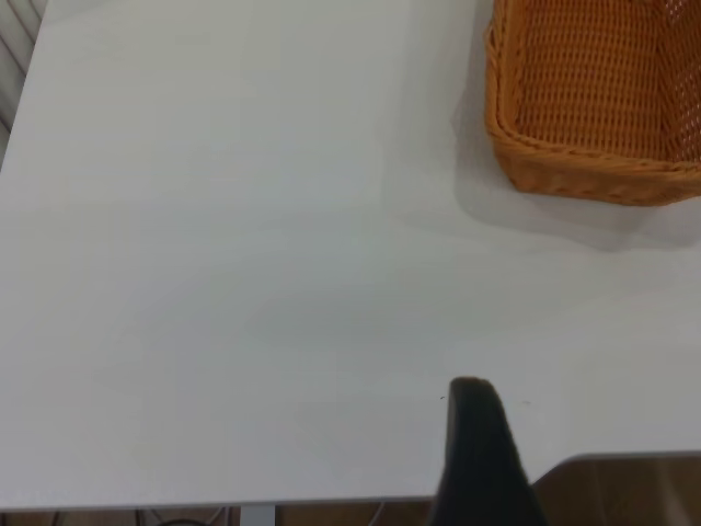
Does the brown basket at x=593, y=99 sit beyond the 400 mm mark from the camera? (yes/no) yes
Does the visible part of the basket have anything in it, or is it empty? It looks empty.
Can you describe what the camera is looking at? The camera looks down at a mostly bare white tabletop with a brown woven basket partly in view at the upper right. A dark, blurry finger-like shape, probably part of the gripper, sticks up from the bottom edge. Below the table's near edge there is a brownish area with some cables.
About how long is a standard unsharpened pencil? About 19 centimetres (7.5 inches).
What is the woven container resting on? A white tabletop.
